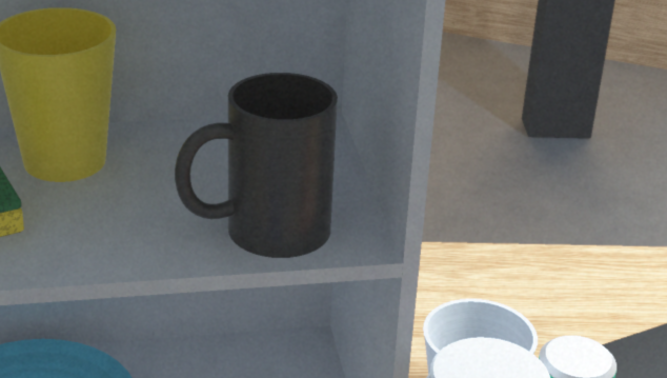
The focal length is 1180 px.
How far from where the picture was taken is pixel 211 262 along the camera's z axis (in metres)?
0.744

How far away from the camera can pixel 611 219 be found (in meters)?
2.597

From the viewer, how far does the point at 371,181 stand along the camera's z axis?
83.2cm

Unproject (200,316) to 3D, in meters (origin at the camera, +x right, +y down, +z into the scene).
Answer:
(-0.114, 0.109, 1.007)

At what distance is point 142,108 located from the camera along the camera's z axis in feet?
2.940

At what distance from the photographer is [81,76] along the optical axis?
2.541ft

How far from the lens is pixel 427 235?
98.81 inches

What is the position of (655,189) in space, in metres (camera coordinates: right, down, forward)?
(0.740, 0.000, 2.719)

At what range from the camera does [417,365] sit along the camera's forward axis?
1.013 m

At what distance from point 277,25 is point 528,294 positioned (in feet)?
1.279

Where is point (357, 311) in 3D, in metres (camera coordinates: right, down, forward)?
(0.018, 0.094, 0.913)

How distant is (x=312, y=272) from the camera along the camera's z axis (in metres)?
0.744

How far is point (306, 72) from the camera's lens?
90.5 cm
